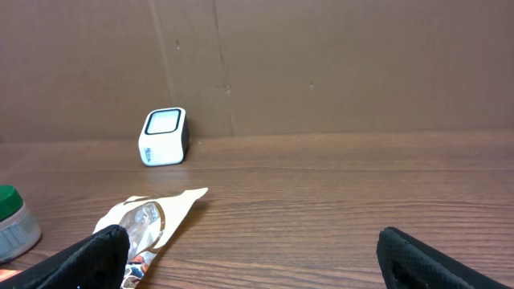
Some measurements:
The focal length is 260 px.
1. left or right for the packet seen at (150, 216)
Left, I think.
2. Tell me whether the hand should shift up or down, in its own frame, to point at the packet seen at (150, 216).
Move down.
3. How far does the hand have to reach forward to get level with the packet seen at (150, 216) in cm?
I'd say 19.7 centimeters.
